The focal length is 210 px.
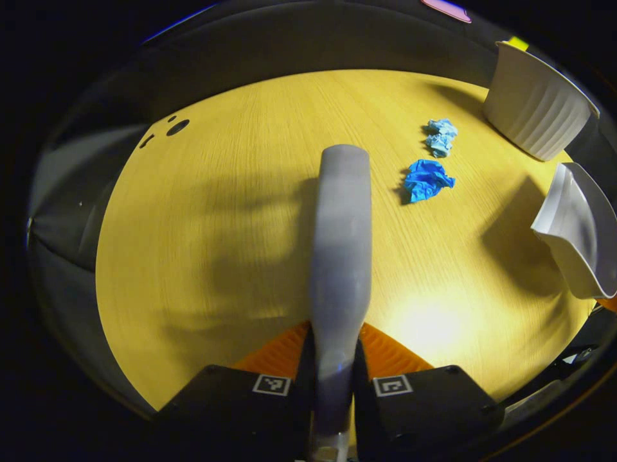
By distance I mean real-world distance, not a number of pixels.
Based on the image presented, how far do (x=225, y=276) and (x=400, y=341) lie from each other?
0.505 feet

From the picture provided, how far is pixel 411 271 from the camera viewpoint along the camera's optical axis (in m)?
0.146

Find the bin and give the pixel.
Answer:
(537, 106)

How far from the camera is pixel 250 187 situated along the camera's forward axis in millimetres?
197

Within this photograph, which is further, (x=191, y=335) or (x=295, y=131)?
(x=295, y=131)

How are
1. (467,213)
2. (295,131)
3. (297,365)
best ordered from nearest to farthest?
(297,365), (467,213), (295,131)

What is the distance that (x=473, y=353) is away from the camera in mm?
103

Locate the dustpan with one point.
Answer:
(578, 237)

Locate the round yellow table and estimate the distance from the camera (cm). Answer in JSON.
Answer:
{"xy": [231, 212], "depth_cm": 18.8}

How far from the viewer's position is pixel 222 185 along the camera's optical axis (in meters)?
0.203

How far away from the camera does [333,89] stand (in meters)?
0.264

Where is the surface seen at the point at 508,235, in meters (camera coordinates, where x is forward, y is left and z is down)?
(0.140, -0.209, 0.004)

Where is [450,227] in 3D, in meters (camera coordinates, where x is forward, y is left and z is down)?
(0.155, -0.129, -0.004)

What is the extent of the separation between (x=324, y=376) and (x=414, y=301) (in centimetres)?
9.5

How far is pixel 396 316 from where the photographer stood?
0.133 meters

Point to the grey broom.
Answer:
(339, 244)

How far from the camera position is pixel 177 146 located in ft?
0.837

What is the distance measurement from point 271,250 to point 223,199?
8.3cm

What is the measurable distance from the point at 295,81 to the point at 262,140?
0.694ft

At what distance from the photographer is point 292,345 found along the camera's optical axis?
0.330 feet

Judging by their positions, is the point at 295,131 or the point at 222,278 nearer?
the point at 222,278
